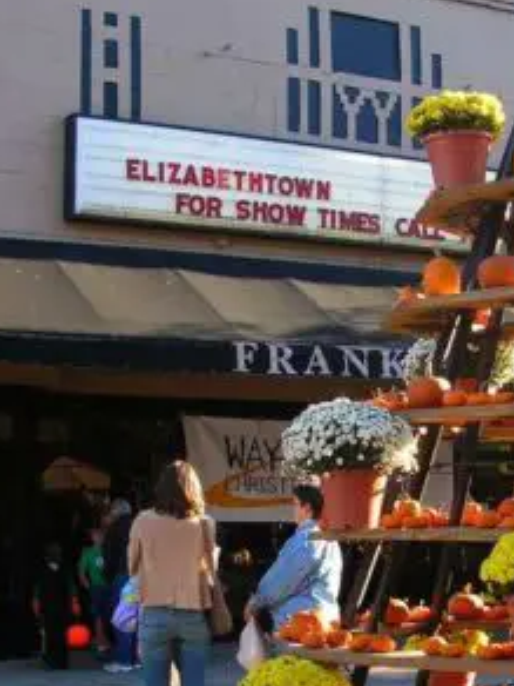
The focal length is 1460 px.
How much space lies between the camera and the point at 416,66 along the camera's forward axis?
62.9 feet

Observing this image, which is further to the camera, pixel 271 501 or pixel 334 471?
pixel 271 501

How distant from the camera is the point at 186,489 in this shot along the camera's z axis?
355 inches

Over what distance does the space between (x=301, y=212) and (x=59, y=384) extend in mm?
3575

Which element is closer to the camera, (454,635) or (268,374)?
(454,635)

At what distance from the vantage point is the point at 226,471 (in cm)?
1683

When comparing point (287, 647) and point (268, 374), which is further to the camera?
point (268, 374)

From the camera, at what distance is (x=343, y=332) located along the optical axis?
16.0 m

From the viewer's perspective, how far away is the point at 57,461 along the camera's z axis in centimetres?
1698

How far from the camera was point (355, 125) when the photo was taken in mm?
18552

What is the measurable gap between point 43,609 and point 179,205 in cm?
487

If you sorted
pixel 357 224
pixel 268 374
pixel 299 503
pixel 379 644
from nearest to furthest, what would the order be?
pixel 379 644 < pixel 299 503 < pixel 268 374 < pixel 357 224

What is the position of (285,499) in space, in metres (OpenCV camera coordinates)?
(0.33, 1.83, 17.02)

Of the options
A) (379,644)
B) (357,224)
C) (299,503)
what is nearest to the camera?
(379,644)

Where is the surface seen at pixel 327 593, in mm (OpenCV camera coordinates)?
(429, 1528, 8843)

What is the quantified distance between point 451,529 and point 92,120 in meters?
11.2

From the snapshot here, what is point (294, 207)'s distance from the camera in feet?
58.0

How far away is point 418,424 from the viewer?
22.4 ft

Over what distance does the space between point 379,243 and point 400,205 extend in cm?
59

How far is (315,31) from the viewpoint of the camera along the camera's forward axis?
18.5 metres

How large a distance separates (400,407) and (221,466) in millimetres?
9993

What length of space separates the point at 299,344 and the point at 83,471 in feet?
10.8

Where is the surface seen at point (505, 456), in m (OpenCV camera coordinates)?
(2.49, 1.13, 14.44)
